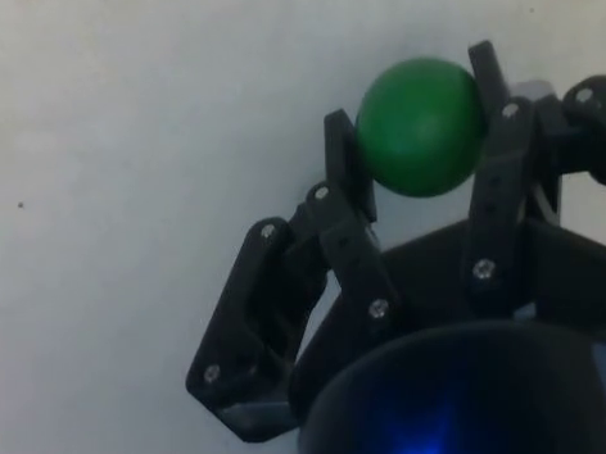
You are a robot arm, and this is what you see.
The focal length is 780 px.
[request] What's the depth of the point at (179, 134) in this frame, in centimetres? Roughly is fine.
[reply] Approx. 36 cm.
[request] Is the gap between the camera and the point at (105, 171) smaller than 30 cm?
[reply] No.
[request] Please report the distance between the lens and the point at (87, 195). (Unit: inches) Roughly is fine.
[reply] Approx. 15 in.
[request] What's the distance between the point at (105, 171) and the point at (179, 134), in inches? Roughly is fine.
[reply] Approx. 2 in.
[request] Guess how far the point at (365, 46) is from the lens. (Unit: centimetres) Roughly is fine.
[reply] Approx. 32 cm.
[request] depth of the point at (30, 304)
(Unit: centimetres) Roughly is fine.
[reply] Approx. 44 cm.
